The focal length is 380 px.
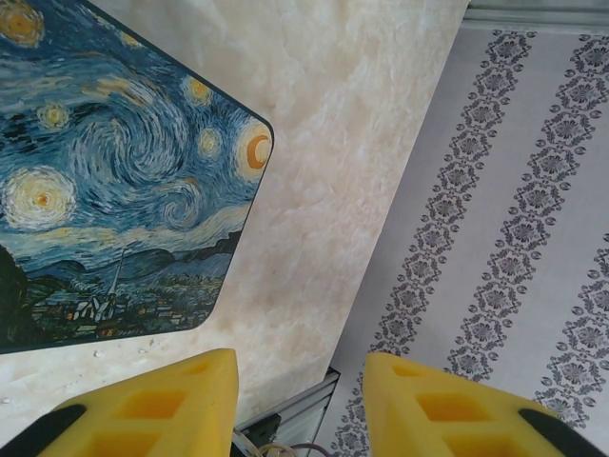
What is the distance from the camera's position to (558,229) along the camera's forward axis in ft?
1.93

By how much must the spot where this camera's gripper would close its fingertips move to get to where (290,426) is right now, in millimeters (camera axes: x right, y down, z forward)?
(-13, 290, 527)

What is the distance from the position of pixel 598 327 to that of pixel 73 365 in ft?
2.20

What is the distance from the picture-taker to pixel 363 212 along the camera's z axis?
1.845 feet

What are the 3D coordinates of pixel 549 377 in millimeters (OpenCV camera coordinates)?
(389, 225, 572)

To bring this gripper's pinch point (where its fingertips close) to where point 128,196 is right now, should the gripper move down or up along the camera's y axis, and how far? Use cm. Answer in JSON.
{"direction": "up", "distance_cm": 4.9}

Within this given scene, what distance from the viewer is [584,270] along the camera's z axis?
565 millimetres

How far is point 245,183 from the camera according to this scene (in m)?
0.21

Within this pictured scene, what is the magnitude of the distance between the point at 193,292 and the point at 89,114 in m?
0.11

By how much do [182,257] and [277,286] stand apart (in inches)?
9.64

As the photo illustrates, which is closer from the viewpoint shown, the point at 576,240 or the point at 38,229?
the point at 38,229

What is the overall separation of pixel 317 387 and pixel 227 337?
13.34 inches

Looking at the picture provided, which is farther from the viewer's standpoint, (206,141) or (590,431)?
(590,431)

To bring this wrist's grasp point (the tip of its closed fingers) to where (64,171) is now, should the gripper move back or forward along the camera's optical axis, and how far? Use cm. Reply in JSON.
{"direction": "forward", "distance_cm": 3.9}

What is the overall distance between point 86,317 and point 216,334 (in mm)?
218

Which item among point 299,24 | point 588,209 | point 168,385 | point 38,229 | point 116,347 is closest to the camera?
point 168,385

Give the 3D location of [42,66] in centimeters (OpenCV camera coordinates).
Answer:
(-8.1, -5.2, 11.7)

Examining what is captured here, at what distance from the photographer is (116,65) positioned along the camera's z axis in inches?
5.29

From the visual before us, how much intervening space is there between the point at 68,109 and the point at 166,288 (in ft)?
0.32

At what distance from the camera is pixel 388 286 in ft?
2.33

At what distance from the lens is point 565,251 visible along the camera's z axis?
1.903 feet

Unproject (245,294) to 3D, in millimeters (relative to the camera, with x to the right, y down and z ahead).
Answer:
(-54, 65, 386)

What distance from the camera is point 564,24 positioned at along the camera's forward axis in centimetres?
60.8

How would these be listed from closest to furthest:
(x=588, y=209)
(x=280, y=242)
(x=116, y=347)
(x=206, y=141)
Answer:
1. (x=206, y=141)
2. (x=116, y=347)
3. (x=280, y=242)
4. (x=588, y=209)

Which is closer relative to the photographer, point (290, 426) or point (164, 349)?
point (164, 349)

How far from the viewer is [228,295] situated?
363mm

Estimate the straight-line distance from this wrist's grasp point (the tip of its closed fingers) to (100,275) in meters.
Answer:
0.11
